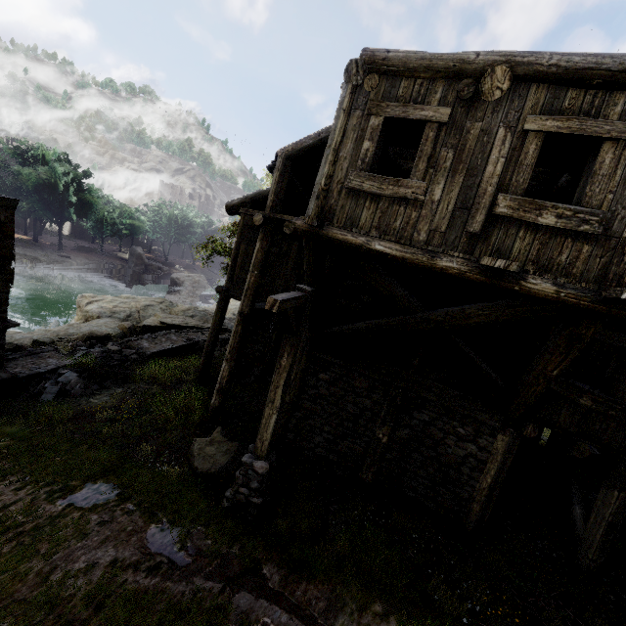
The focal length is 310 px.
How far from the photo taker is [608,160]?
4188 millimetres

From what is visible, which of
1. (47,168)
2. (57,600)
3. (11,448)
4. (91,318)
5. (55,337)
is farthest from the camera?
(47,168)

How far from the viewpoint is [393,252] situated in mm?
5172

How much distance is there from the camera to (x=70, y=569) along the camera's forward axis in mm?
4617

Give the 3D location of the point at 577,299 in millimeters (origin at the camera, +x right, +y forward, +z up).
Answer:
(3626, 4289, 181)

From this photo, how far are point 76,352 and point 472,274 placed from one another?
15.7 m

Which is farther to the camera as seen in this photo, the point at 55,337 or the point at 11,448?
the point at 55,337

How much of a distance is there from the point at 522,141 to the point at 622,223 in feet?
5.69

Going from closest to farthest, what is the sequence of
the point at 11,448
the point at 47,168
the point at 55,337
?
the point at 11,448
the point at 55,337
the point at 47,168

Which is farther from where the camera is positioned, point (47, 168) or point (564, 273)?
point (47, 168)

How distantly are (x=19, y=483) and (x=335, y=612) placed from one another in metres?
6.18

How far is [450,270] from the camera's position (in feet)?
16.0

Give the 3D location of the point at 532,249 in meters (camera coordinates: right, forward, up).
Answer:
(3.21, 4.57, 0.92)

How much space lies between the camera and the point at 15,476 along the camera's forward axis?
6102 millimetres

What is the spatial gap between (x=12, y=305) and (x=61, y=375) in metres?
21.0

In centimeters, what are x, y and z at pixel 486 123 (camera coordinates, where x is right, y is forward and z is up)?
(261, 471, 285)

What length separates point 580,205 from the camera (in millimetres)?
4297

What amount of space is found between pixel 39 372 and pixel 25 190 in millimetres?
40205

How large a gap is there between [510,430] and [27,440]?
35.6 ft

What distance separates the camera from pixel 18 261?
34094mm

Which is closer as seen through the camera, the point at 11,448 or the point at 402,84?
the point at 402,84

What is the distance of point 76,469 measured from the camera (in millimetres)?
6535

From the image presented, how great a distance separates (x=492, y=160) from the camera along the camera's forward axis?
15.3 feet
